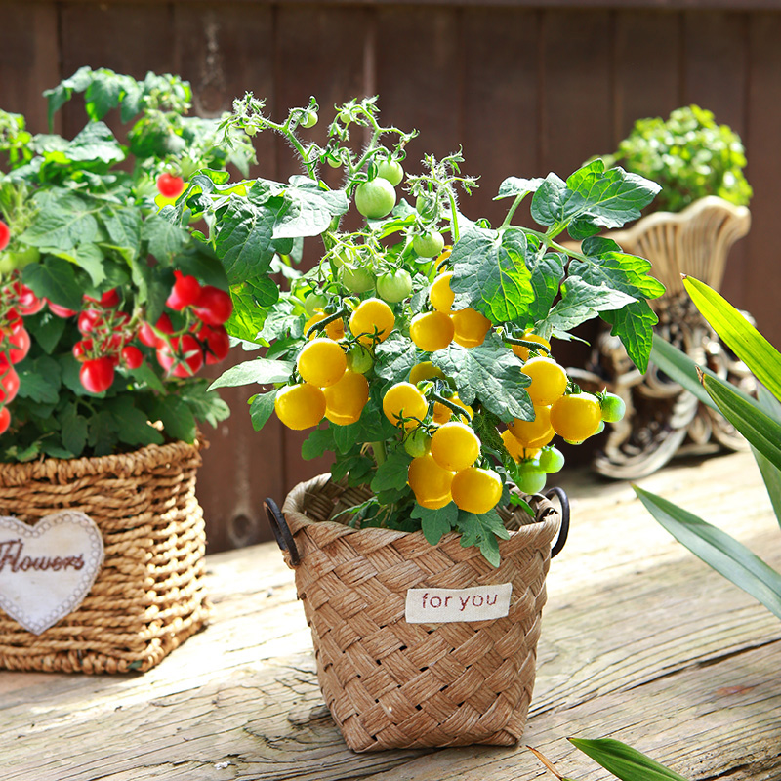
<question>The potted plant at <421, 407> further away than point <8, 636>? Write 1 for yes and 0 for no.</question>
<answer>0</answer>
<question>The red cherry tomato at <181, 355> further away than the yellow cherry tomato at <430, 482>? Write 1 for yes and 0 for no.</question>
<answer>1</answer>
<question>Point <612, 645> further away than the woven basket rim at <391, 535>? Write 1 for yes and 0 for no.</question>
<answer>1</answer>
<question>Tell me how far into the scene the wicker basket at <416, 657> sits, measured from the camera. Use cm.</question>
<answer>Close to 65.9 cm.</answer>
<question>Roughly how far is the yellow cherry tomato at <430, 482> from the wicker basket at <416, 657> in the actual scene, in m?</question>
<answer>My estimate is 0.097 m.</answer>
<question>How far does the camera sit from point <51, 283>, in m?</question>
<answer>Roughly 0.720 m.</answer>
